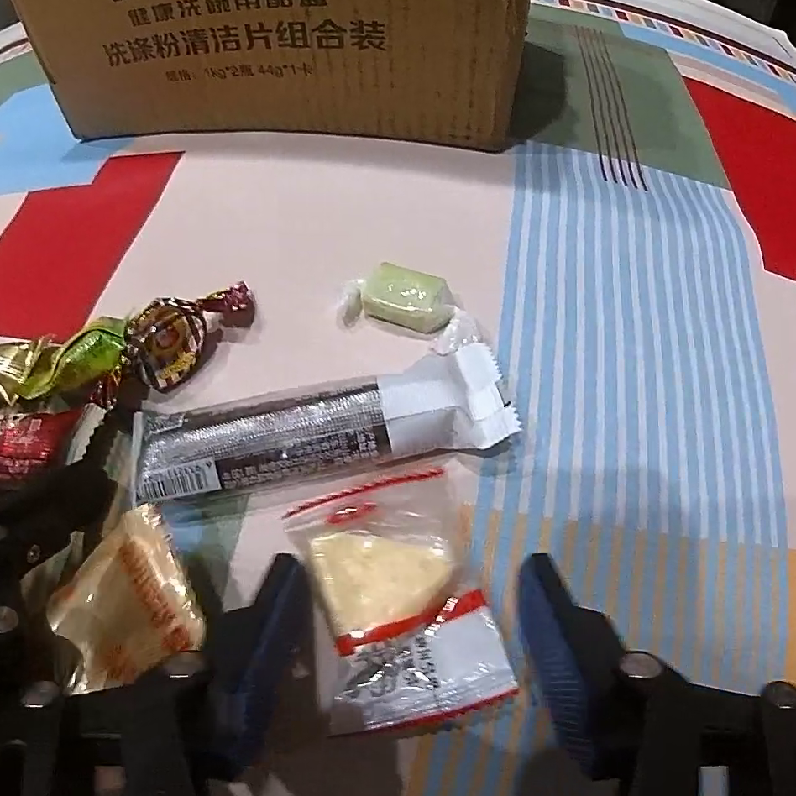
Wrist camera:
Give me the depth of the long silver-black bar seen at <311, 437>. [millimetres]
~122 mm.

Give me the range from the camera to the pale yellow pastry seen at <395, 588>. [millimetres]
~114 mm.

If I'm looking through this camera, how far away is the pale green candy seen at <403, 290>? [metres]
~0.149 m.

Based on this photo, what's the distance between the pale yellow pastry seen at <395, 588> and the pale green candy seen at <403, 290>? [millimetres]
~84 mm.

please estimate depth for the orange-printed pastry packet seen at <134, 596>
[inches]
~3.7 in.

